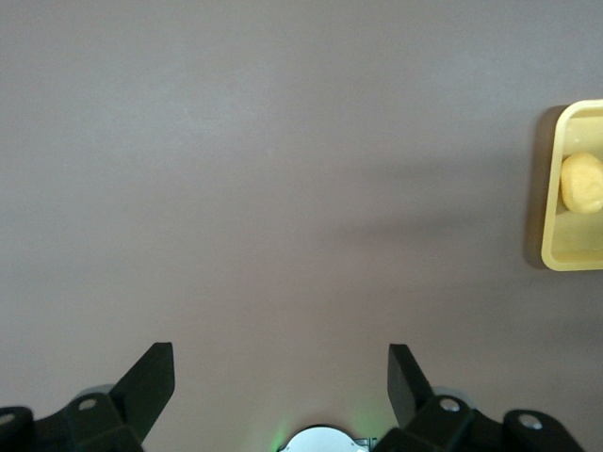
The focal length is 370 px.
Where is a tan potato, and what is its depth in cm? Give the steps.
Location: (580, 169)
Edge pixels: (581, 153), (581, 213)
Apparent span = 213 - 153 = 60 px
Real span ≈ 9.0 cm
Depth = focal length * real span / apparent span = 370 * 9.0 / 60 = 55.5 cm
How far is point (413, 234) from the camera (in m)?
0.593
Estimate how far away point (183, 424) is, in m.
0.692
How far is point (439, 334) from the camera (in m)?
0.633
